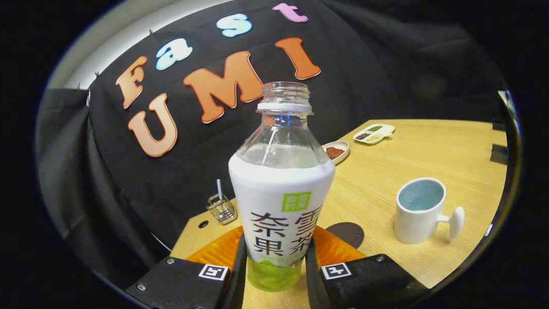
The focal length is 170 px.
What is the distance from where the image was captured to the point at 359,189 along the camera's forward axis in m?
0.346

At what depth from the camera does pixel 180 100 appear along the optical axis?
60.7 centimetres

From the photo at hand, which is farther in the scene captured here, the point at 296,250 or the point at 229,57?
the point at 229,57

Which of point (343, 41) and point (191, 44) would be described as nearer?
point (191, 44)

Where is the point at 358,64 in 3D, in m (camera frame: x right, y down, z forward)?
(0.476, -0.587, 0.735)

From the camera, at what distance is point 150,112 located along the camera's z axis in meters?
0.586

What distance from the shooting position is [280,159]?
2.86 inches

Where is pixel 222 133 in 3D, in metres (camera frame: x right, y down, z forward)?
(-0.217, -0.100, 0.666)

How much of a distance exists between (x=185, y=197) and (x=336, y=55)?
1.118m

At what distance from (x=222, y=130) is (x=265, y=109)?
62.6cm

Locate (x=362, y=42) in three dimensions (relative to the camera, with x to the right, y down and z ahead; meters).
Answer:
(0.552, -0.811, 0.711)

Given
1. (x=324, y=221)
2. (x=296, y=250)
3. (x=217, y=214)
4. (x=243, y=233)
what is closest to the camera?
(x=296, y=250)

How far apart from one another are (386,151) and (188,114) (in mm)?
760

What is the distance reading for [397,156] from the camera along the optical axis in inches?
15.40

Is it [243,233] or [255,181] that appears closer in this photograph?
[255,181]

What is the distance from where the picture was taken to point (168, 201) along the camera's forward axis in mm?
658

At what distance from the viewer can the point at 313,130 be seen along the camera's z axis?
2.414 ft

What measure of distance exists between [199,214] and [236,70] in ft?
2.537

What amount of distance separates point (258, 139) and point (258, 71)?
0.702m

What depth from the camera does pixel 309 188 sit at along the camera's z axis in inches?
2.77

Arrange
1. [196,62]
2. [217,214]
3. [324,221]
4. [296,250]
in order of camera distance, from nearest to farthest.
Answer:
[296,250] → [324,221] → [217,214] → [196,62]

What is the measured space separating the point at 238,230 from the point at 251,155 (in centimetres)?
8.9

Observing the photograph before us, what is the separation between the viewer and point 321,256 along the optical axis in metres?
0.083
